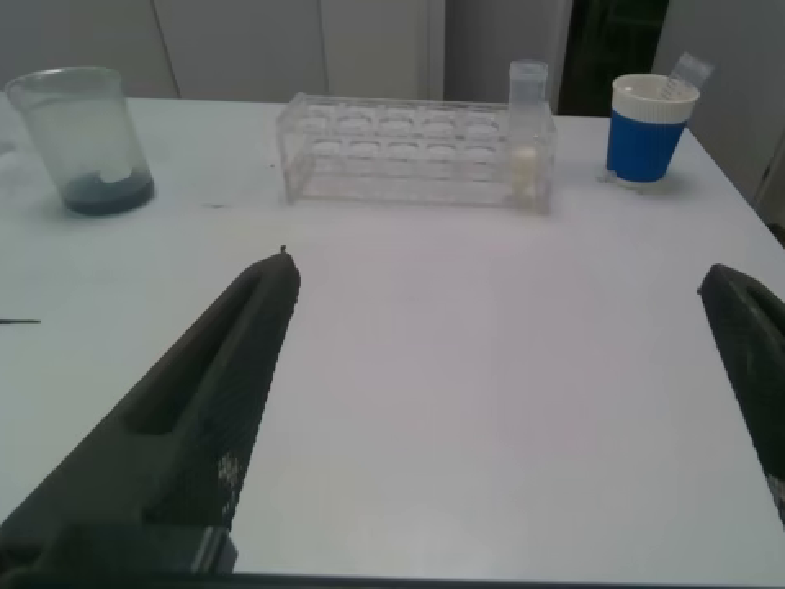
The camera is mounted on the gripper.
length of the blue-banded paper cup - 10.1 cm
gripper opening for the blue-banded paper cup - 6.3 cm
the blue-banded paper cup camera depth - 47.0 cm
